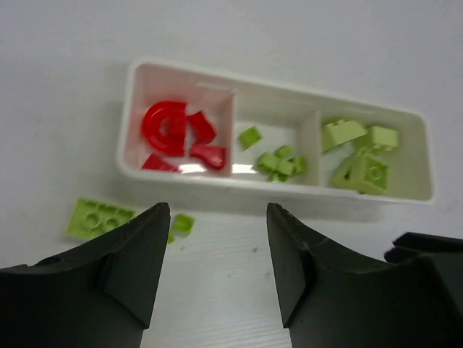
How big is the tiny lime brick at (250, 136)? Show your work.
Physical span ≈ 2.0 cm
Edges: (241, 142), (258, 132)
Apparent span = √((258 − 241)² + (142 − 132)²) = 20 px
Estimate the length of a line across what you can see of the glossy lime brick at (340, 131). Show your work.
Physical span ≈ 2.4 cm
Edges: (336, 121), (345, 142)
Apparent span = √((345 − 336)² + (142 − 121)²) = 23 px
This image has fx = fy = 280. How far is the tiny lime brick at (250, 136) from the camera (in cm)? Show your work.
Distance from the camera = focal length × physical span / apparent span = 280 × 2.0 / 20 = 28.0 cm
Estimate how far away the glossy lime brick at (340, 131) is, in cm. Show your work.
Distance from the camera = focal length × physical span / apparent span = 280 × 2.4 / 23 = 29.2 cm
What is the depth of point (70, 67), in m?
0.264
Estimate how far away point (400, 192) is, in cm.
30.8
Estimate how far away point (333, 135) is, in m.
0.287
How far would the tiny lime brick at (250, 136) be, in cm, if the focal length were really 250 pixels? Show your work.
Distance from the camera = focal length × physical span / apparent span = 250 × 2.0 / 20 = 25.0 cm
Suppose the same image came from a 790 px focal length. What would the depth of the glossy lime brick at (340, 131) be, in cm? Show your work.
Distance from the camera = focal length × physical span / apparent span = 790 × 2.4 / 23 = 82.4 cm
